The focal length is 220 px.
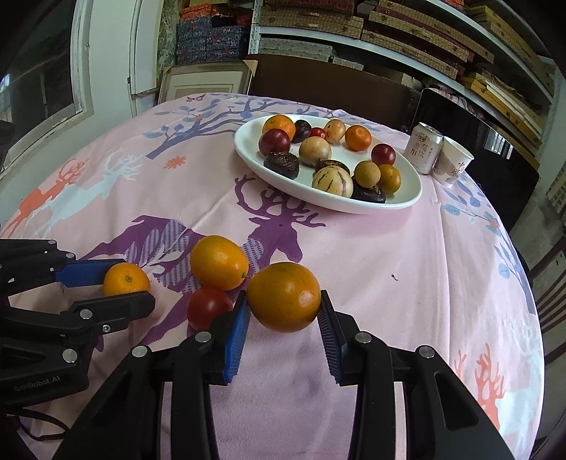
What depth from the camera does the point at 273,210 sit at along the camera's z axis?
8.31 inches

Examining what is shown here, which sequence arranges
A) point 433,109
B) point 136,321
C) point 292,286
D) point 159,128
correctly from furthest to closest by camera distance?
point 433,109
point 159,128
point 136,321
point 292,286

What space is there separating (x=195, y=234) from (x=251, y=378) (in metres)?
0.124

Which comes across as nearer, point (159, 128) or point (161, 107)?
point (159, 128)

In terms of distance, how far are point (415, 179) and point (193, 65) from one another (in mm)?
1378

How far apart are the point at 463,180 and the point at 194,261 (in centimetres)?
54.1

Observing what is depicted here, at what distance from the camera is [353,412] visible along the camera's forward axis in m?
0.101

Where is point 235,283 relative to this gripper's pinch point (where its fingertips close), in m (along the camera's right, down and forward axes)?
(-0.033, -0.009, 0.008)

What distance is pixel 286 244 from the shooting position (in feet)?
0.601

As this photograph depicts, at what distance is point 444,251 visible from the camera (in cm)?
20.6

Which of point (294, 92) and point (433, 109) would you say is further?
point (294, 92)

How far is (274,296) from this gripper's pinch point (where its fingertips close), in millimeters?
31

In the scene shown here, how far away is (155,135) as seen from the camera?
30.9 cm

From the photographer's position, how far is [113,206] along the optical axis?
7.35 inches

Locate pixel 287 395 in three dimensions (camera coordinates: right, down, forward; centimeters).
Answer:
(0.2, 9.3, 10.8)

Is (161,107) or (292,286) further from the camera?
(161,107)

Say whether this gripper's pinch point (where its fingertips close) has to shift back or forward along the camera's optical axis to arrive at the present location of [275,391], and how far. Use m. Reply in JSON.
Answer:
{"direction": "back", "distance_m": 0.020}

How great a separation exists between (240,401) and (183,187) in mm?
212

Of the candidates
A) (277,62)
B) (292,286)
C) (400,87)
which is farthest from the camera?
(277,62)

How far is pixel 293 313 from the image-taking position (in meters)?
0.098

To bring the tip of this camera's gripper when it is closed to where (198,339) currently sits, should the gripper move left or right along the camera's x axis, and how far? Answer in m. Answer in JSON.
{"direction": "left", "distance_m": 0.035}

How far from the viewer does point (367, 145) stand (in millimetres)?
314

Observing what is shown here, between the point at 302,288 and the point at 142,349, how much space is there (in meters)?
0.077

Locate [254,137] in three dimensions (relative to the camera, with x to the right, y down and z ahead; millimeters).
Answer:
(-43, -148, 287)

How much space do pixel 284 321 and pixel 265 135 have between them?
8.80 inches

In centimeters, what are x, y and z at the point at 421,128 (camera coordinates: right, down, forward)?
(24.7, -20.3, 29.9)

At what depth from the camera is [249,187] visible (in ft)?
0.748
